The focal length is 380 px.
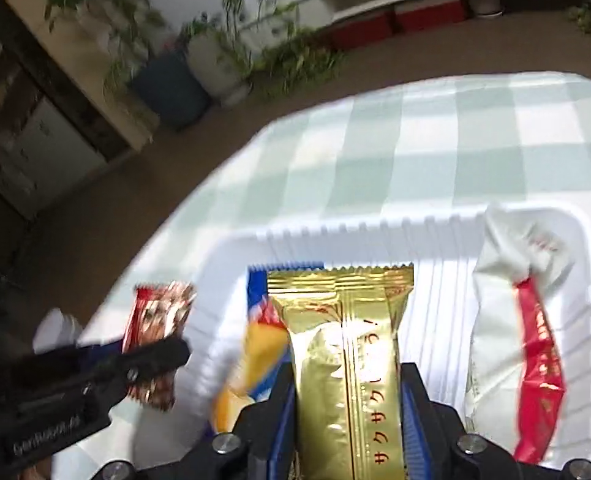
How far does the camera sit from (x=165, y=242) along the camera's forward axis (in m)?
0.434

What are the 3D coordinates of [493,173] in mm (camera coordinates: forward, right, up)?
(242, 141, 51)

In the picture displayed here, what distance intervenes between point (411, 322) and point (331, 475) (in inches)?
5.25

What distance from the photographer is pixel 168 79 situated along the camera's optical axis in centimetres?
215.3

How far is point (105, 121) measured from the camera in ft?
8.925

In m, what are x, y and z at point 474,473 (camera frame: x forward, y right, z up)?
(0.059, 0.035, -0.047)

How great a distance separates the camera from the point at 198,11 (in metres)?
1.984

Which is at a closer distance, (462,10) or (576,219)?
(576,219)

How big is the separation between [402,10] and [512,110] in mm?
1731

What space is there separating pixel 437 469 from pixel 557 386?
0.094m

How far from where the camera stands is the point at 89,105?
8.536 ft

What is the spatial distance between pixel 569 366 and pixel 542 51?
1488 millimetres

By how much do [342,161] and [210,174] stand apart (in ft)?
4.935

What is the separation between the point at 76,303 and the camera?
1.841 metres

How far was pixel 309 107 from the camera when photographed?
1640 mm

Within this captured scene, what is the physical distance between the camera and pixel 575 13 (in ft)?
3.636

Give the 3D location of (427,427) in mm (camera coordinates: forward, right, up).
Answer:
(75, 30, -43)

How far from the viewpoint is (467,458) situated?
6.2cm

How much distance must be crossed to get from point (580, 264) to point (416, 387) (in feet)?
0.410

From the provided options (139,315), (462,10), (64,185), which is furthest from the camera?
(64,185)

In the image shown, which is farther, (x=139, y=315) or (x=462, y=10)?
(x=462, y=10)

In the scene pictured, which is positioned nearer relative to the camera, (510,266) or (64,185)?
(510,266)

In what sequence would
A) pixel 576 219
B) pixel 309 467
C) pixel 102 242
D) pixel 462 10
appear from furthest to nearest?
1. pixel 102 242
2. pixel 462 10
3. pixel 576 219
4. pixel 309 467
